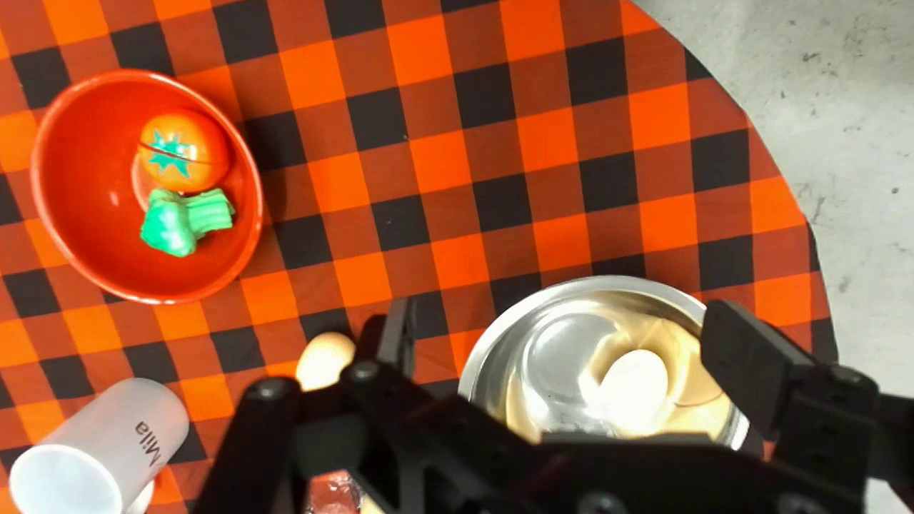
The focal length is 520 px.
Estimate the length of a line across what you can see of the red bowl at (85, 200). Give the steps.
Real size ≈ 16.2 cm
Opposite edges: (78, 83), (216, 291)
Apparent size = √((216 - 78)² + (291 - 83)²) = 250 px
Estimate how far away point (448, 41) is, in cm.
37.5
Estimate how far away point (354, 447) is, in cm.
11.4
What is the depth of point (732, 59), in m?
0.974
